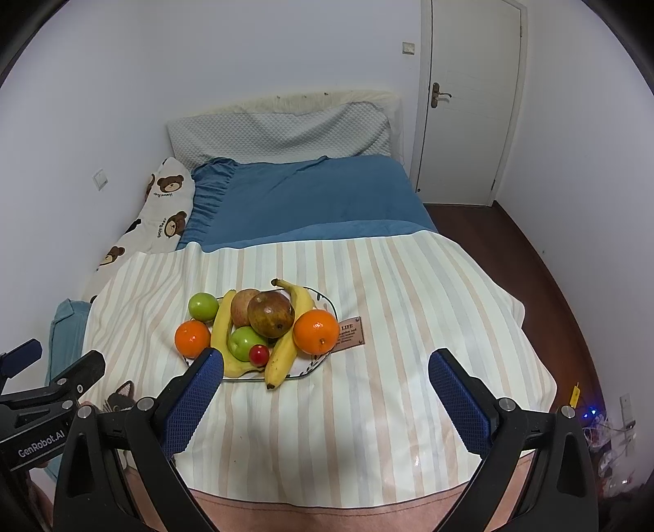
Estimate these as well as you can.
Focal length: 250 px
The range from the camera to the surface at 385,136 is 141.0 centimeters.
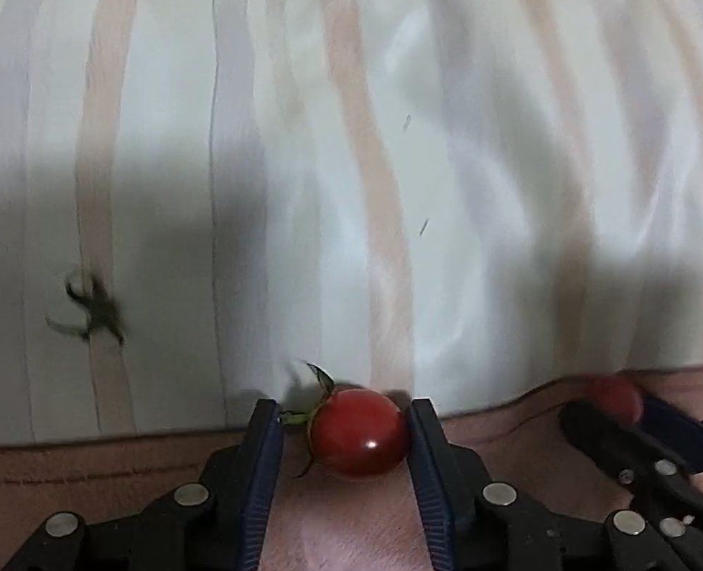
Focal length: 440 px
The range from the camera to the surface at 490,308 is 14.0 centimeters.
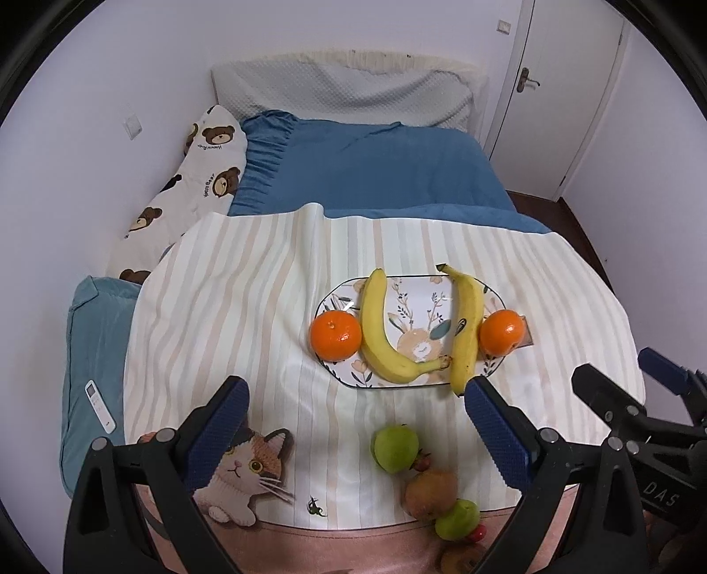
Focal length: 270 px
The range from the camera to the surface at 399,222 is 42.9 centimeters.
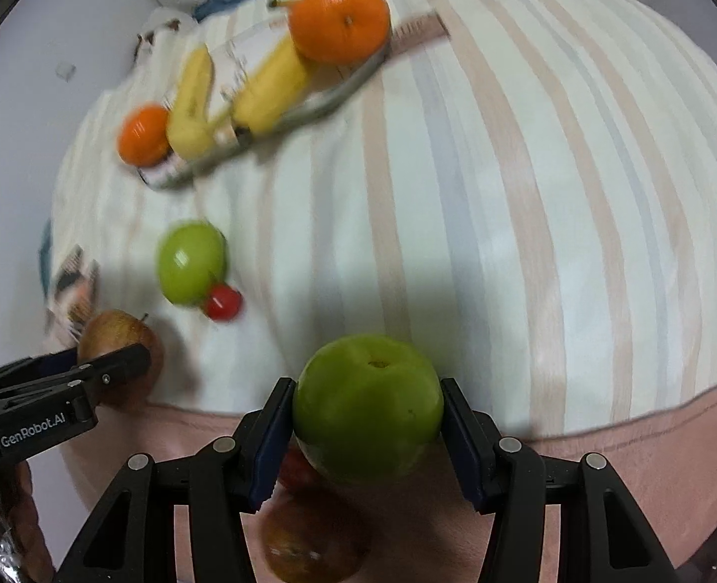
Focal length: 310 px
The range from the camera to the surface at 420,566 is 11.2 centimeters.
